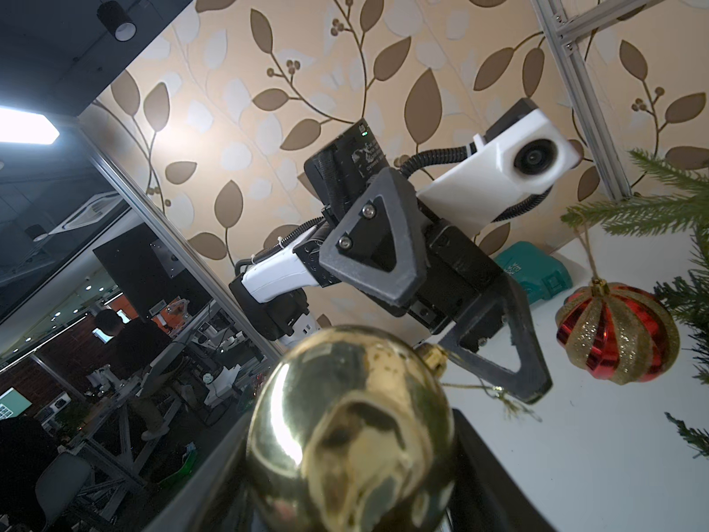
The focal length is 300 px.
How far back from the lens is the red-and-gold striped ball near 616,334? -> 23.5 cm
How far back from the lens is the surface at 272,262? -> 35.1 cm
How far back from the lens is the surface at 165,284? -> 85.5 cm
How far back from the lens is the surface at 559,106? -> 75.7 cm
